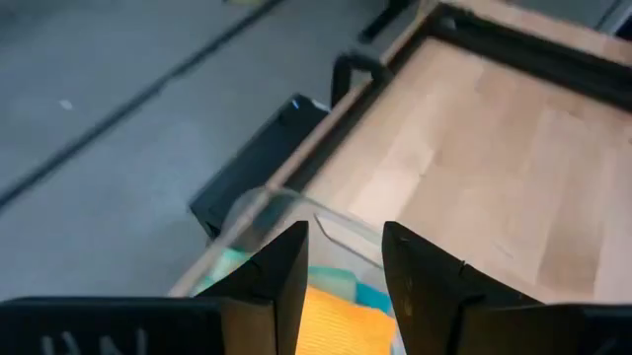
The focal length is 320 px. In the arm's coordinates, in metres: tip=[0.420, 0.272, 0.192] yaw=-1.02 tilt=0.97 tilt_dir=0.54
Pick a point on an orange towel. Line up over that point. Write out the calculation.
Orange towel: pixel (336, 320)
Where the gripper would land: (332, 308)
Error right in the image ≈ 0.002 m
Error up in the image ≈ -0.007 m
Image right, in the arm's axes = (cos(yaw), sin(yaw)) = (cos(-1.02), sin(-1.02)) = (0.523, -0.852)
Image up, in the arm's axes = (-sin(yaw), cos(yaw)) = (0.852, 0.523)
Move = error right × image right + error up × image up = 0.002 × (0.523, -0.852) + (-0.007) × (0.852, 0.523) = (-0.005, -0.005) m
Target = tip + move = (0.420, 0.272) + (-0.005, -0.005) = (0.415, 0.267) m
Distance to move = √((-0.005)² + (-0.005)²) = 0.007 m
Lined up before the move (within 0.02 m)? 0.007 < 0.02, so yes
